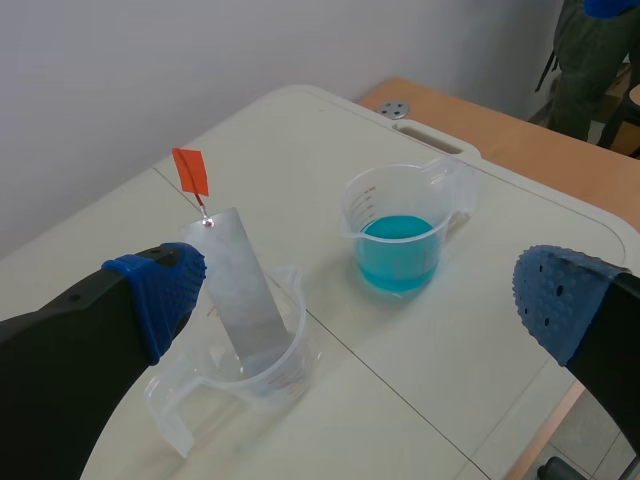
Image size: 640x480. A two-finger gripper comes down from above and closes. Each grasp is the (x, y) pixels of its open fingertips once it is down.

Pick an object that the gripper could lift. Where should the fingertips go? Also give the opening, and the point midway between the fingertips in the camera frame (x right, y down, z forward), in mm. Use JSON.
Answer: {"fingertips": [[165, 198], [229, 170]], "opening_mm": 48, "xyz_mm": [-88, -46, 277]}

